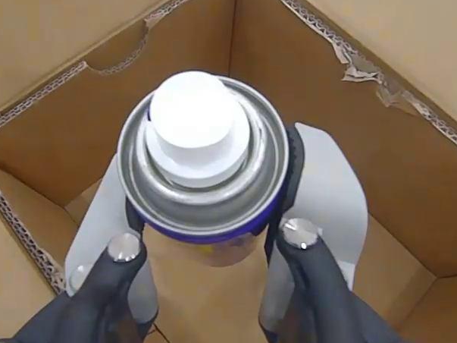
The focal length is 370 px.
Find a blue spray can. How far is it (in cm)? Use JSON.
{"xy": [201, 147], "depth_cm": 7.7}
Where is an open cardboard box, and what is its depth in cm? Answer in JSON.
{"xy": [431, 58], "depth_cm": 22.3}
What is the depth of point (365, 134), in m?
0.276
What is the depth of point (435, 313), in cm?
28.8
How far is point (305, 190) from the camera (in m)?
0.093
